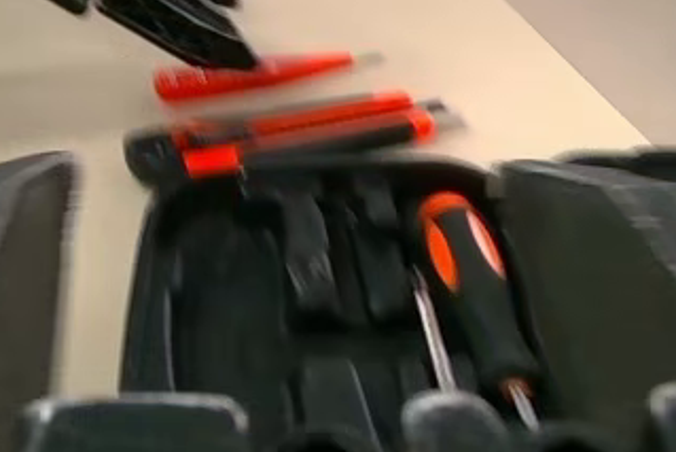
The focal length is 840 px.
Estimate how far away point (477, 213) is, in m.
0.303
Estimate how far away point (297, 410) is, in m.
0.246
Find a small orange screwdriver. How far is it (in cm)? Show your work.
Position in the image: (463, 251)
Edge pixels: (451, 323), (511, 302)
Size in the image = √((511 - 451)² + (323 - 302)²) = 64 px
Real size ≈ 2.0 cm
Depth = focal length · real size / size in the image = 840 · 2.0 / 64 = 26.2 cm
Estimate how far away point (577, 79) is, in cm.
38.6
